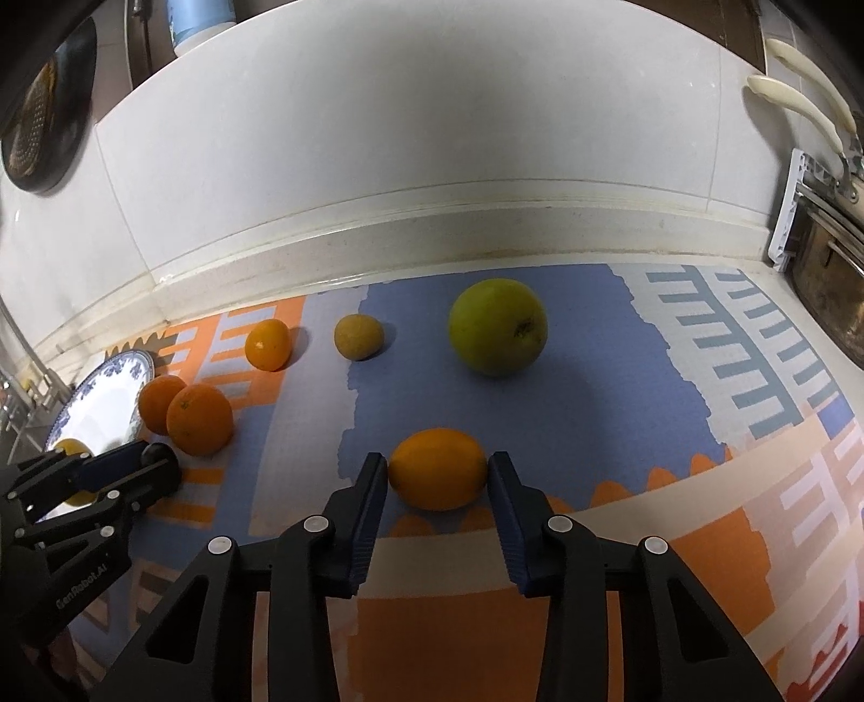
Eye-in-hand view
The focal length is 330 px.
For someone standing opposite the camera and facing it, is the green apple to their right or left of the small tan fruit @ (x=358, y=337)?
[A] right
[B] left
B
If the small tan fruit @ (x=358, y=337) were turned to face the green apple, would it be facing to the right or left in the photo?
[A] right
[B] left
A
